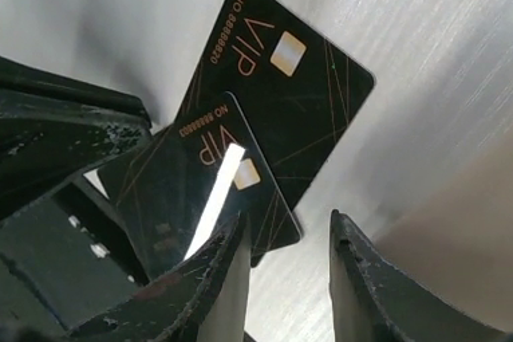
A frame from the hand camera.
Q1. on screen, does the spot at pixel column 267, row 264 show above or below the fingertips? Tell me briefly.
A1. In the picture, the spot at pixel column 267, row 264 is below the fingertips.

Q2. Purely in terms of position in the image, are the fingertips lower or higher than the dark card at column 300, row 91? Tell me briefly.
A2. The fingertips are lower in the image.

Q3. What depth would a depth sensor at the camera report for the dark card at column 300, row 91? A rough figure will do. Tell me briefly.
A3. I'd estimate 16 cm.

